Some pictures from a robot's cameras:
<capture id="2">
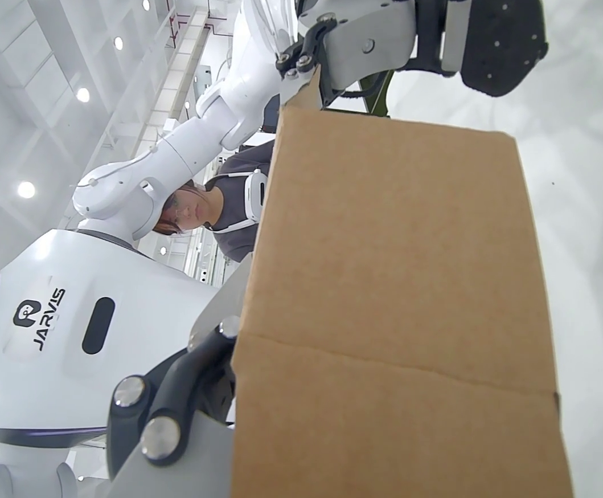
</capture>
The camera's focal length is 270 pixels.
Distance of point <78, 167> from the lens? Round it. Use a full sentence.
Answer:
The camera's distance to point <78, 167> comes out to 14ft.
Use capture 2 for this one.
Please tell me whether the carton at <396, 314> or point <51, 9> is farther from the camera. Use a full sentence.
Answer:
In terms of distance to the camera, between the carton at <396, 314> and point <51, 9> the larger belongs to point <51, 9>.
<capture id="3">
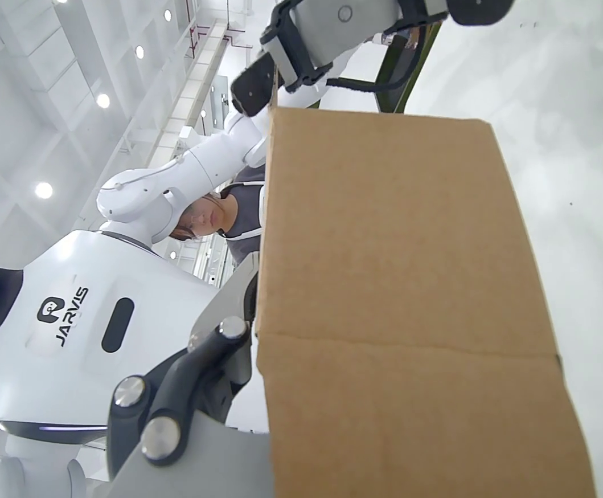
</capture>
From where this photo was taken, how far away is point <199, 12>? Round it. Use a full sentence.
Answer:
The camera's distance to point <199, 12> comes out to 21ft.
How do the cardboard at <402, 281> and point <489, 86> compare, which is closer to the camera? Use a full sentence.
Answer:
Of the cardboard at <402, 281> and point <489, 86>, nearest the camera position is the cardboard at <402, 281>.
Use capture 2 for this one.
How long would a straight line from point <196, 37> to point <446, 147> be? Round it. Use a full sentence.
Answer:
Going straight from point <196, 37> to point <446, 147> covers 27ft.
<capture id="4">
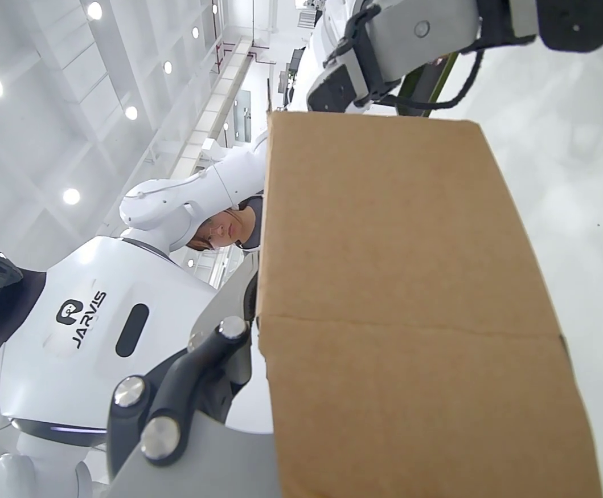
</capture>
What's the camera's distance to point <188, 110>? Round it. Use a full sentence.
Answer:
Relative to the camera, point <188, 110> sits at a depth of 20ft.
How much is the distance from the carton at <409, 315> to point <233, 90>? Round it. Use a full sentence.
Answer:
The vector from the carton at <409, 315> to point <233, 90> has a length of 25ft.
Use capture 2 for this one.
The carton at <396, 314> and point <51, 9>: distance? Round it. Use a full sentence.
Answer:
The distance from the carton at <396, 314> to point <51, 9> is 21ft.
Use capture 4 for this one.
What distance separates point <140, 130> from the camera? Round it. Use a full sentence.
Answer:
The z-distance from the camera to point <140, 130> is 17ft.
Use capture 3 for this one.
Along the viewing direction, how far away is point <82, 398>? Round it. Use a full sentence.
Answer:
The camera depth at point <82, 398> is 1ft.
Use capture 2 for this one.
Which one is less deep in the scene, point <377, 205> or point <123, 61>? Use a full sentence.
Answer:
In the depth comparison of point <377, 205> and point <123, 61>, the closer one is point <377, 205>.
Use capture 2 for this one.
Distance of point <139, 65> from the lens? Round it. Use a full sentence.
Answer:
Seen from the camera, point <139, 65> lies at a depth of 17ft.
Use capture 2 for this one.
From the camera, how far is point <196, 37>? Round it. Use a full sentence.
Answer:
Point <196, 37> sits 20ft from the camera.
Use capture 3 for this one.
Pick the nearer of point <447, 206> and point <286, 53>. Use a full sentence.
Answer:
Between point <447, 206> and point <286, 53>, the one that comes first in depth is point <447, 206>.
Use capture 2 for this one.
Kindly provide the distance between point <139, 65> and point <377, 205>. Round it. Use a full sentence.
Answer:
The 3D distance between point <139, 65> and point <377, 205> comes to 24ft.
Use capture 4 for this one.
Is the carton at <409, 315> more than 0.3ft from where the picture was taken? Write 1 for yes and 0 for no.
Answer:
0
